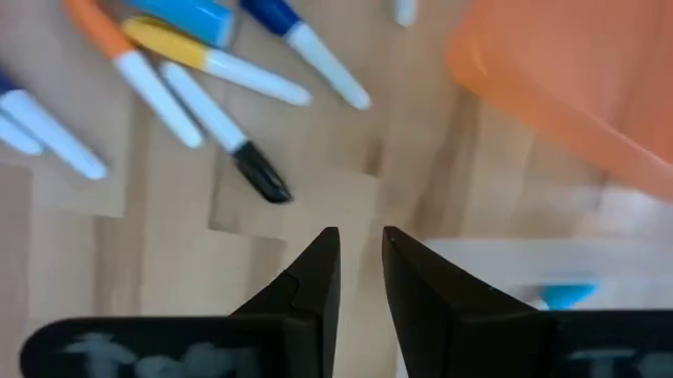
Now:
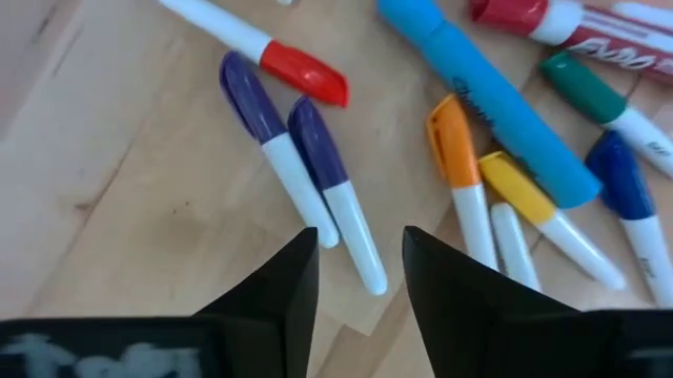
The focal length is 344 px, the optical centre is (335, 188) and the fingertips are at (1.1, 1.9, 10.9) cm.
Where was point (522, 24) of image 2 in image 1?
out of view
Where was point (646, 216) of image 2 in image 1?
[289, 28]
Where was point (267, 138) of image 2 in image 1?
out of view
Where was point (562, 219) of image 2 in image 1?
[218, 57]
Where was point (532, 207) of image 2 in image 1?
[187, 55]
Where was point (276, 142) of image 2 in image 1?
out of view
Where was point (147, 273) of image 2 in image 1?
out of view
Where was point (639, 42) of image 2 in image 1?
out of view
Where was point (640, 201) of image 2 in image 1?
[275, 13]
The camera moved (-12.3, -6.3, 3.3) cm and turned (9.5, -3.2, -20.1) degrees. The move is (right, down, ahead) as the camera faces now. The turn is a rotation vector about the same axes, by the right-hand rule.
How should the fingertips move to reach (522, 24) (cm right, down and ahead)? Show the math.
Match in image 1: out of view, so can't triangulate
Depth ≈ 13.5 cm
Right of the camera = (x - centre x) × depth / focal length = (522 - 335) × 13.5 / 344 = 7.3 cm
Down from the camera = (y - centre y) × depth / focal length = (24 - 188) × 13.5 / 344 = -6.4 cm
From the fingertips = (right, down, depth) - fingertips = (7.3, -6.4, 13.5) - (1.1, 1.9, 10.9) = (6.2, -8.3, 2.6) cm
Between the fingers? no
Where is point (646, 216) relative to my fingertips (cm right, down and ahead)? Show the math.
Match in image 1: (289, 28)
Lens distortion: small
Corrected for the turn = (289, 28) rotated by (-9.5, 3.2, 20.1) degrees = (355, 90)
Shift in x = 355 - 646 = -291 px
Pixels from centre = 355 - 335 = 20 px
Depth = (focal length × move right - pixels from centre × move ahead) / shift = (344 × (-12.3) - 20 × 3.3) / (-291) = (-4231.2 - 66) / (-291) = -4297.2 / (-291) = 14.8 cm
Right of the camera ≈ 13.6 cm
Down from the camera ≈ 1.3 cm
From the fingertips = (right, down, depth) - fingertips = (13.6, 1.3, 14.8) - (1.1, 1.9, 10.9) = (12.5, -0.6, 3.9) cm
Between the fingers? no
